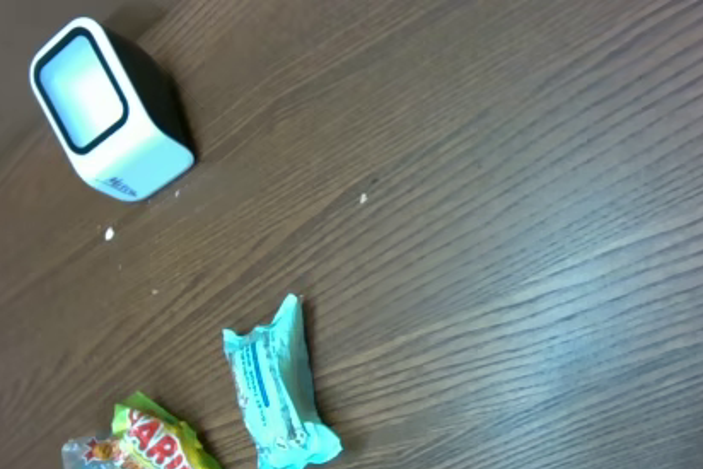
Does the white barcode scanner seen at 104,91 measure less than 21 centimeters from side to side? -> Yep
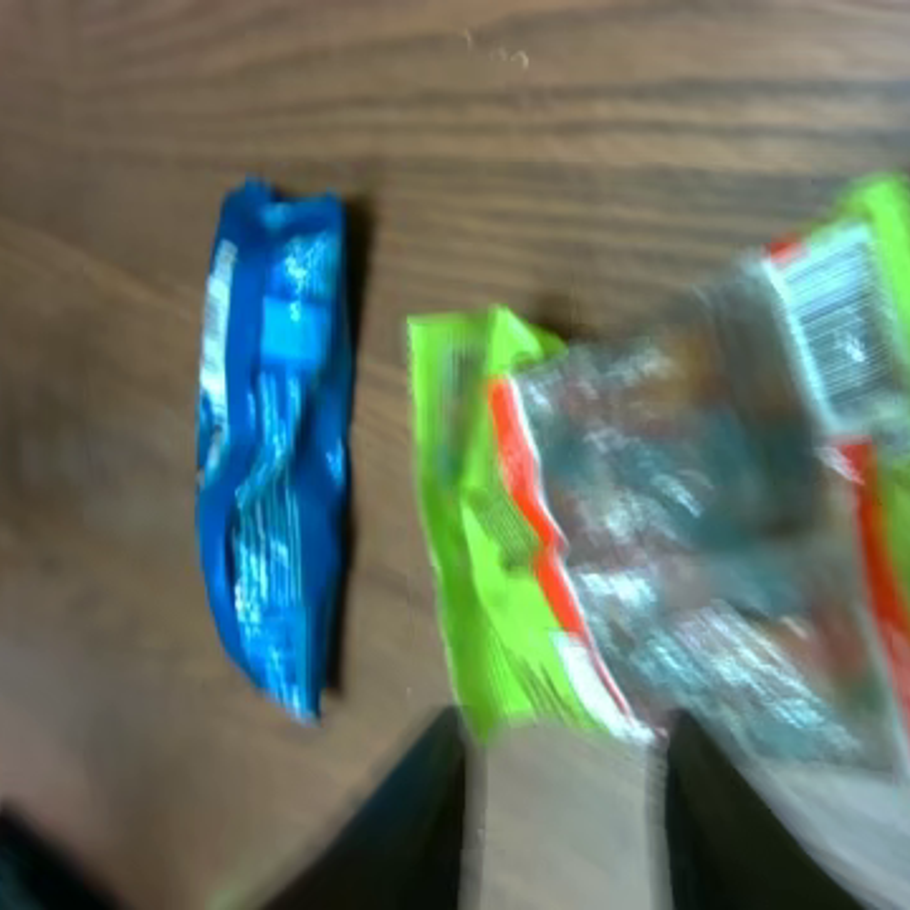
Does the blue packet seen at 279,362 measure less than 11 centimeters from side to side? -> Yep
